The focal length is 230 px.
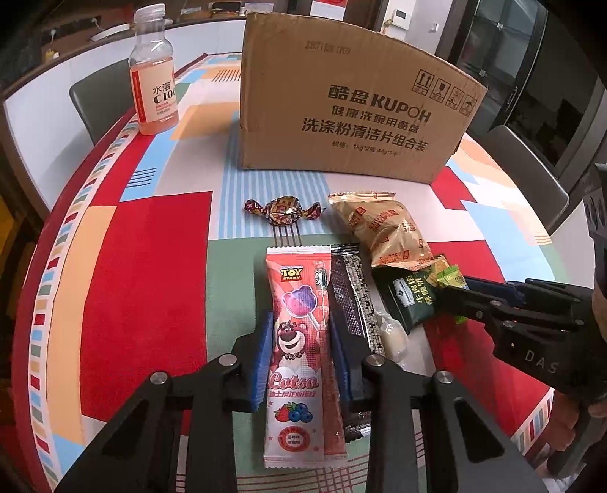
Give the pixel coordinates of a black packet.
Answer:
[351, 296]

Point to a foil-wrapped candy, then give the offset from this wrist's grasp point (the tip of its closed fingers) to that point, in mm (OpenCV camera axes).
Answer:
(283, 212), offset (-13, -68, 39)

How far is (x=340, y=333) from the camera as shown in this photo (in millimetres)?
100

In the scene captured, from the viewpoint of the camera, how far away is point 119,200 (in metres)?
0.172

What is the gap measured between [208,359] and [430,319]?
0.157 metres

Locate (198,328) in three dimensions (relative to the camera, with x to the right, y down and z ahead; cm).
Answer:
(-6.2, 4.3, 12.8)

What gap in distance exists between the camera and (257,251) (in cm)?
16.5

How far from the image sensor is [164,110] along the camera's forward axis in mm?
227

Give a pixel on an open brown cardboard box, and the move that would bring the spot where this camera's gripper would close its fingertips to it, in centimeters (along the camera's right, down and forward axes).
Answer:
(342, 102), offset (3.4, -16.2, 2.8)

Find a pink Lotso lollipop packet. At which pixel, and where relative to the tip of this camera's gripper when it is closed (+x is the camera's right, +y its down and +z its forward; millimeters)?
(296, 341), offset (-2, 7, -21)

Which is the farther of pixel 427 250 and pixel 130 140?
pixel 130 140

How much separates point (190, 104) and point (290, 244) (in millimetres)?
343

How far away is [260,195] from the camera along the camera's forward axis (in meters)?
0.197

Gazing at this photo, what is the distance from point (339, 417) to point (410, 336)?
0.084 m

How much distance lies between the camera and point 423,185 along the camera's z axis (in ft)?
0.833

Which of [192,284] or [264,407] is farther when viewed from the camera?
[192,284]

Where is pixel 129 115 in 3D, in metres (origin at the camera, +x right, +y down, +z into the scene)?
(-0.310, -0.258, 0.277)

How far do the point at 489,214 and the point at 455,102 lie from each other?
0.191 metres

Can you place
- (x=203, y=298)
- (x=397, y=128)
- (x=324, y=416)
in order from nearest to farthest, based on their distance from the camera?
(x=324, y=416)
(x=203, y=298)
(x=397, y=128)

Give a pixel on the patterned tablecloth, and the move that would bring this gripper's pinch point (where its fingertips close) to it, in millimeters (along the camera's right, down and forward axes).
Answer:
[144, 266], offset (-114, -29, 12)

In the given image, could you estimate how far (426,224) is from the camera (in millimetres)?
213

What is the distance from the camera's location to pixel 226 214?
0.589ft
